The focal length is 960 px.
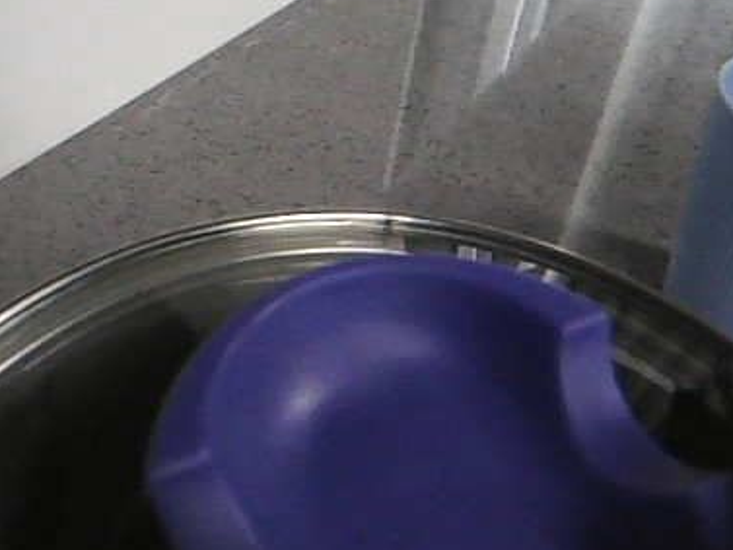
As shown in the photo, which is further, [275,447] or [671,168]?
[671,168]

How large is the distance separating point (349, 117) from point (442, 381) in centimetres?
38.1

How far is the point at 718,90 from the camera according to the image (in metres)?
0.356

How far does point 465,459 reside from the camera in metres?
0.110

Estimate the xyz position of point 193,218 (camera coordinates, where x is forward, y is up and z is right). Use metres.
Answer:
(0.409, 0.024, -0.074)

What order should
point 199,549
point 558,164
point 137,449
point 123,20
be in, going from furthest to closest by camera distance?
1. point 558,164
2. point 123,20
3. point 137,449
4. point 199,549

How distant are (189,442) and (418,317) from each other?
34mm

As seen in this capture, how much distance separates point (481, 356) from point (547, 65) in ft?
1.528

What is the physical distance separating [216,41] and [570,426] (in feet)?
1.436

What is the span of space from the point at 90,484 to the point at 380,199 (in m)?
0.289

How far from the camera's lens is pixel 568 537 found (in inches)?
4.08

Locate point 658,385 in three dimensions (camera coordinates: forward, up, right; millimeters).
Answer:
(181, -20, 54)

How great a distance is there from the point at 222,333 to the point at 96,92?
360 millimetres

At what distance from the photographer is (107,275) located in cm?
17.8

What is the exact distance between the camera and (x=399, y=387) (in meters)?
0.116

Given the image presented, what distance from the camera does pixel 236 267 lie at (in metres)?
0.188

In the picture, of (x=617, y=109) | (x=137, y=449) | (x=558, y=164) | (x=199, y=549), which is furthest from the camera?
(x=617, y=109)

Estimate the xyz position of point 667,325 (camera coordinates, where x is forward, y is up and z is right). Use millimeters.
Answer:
(183, -9, 57)

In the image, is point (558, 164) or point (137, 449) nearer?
point (137, 449)

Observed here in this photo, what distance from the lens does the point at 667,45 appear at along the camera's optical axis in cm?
59.5

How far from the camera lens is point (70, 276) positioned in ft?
0.573

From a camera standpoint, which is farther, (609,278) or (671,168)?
(671,168)

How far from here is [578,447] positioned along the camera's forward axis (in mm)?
109
